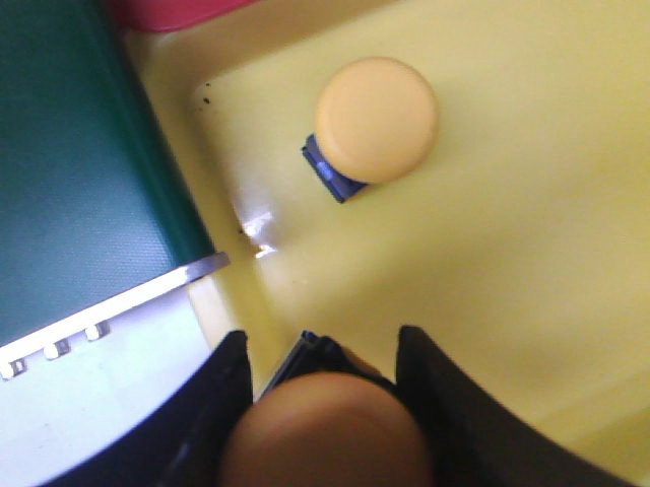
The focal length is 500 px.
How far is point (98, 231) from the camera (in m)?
0.157
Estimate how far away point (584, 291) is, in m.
0.232
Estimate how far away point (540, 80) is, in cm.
23.4
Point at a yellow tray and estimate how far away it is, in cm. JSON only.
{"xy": [509, 248], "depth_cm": 23.1}
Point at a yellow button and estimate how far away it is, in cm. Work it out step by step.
Location: (378, 107)
Edge pixels: (376, 57), (376, 182)
Span in the image = 182 - 57 = 125 px
Actual span: about 3.9 cm
Distance = focal length * actual span / span in the image = 500 * 3.9 / 125 = 15.6 cm
